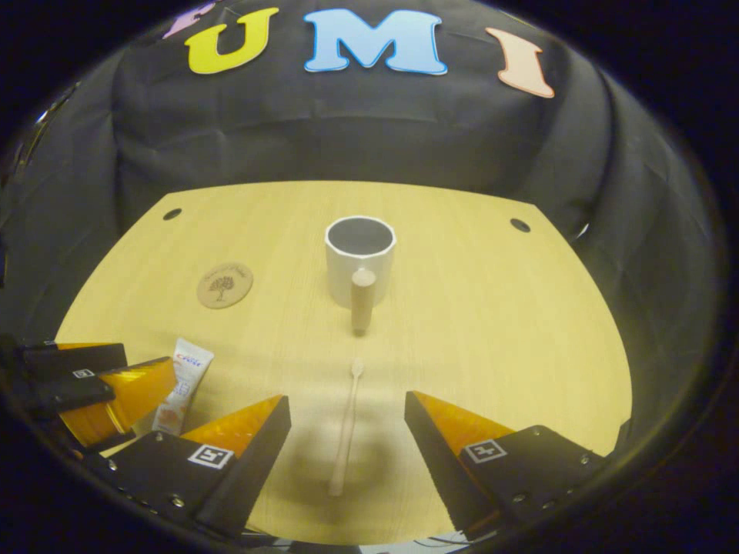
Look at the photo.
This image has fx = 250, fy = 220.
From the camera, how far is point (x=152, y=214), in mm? Roughly 474 millimeters.
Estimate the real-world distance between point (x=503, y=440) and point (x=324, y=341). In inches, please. Roughly 9.2 inches.
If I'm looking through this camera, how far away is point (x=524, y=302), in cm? Roughly 33.6 centimeters.
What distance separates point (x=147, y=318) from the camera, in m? Roughly 0.254 meters.
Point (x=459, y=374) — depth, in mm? Roughly 252 millimeters.
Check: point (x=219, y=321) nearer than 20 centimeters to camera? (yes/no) No.
